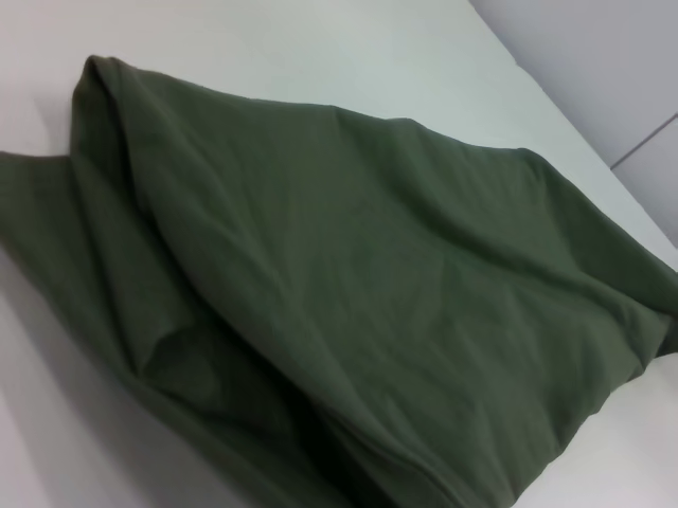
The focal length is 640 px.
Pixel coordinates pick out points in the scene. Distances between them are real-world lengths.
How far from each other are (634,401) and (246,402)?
13.38 inches

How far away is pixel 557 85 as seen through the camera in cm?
99.6

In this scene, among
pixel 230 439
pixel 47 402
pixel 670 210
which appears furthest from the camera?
pixel 670 210

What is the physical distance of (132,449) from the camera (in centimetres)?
21.6

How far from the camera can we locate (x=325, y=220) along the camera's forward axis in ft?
1.16

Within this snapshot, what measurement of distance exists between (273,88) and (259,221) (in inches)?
6.05

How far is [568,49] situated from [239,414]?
911mm

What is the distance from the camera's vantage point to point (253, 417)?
250mm

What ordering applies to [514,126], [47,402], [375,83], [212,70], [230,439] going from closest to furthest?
[47,402]
[230,439]
[212,70]
[375,83]
[514,126]

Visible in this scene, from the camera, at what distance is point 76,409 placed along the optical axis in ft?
0.69

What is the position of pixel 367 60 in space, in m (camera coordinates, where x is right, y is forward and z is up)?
(0.031, 0.579, 0.177)

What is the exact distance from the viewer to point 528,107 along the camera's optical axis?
2.764 ft

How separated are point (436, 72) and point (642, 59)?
1.333ft

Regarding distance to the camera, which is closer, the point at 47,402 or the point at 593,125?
the point at 47,402

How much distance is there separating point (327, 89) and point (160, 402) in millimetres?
317

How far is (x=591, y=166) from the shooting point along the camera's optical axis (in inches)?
33.56

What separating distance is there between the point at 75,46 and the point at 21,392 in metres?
0.20

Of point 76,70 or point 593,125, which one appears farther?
point 593,125

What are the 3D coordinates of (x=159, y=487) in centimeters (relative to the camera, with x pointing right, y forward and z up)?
(-5.6, 21.3, -7.5)

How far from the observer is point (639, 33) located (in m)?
0.92

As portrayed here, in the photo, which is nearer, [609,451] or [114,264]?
[114,264]

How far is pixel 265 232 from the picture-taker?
31.1 cm

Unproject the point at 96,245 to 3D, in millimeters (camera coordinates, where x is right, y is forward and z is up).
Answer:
(-94, 258, 6)
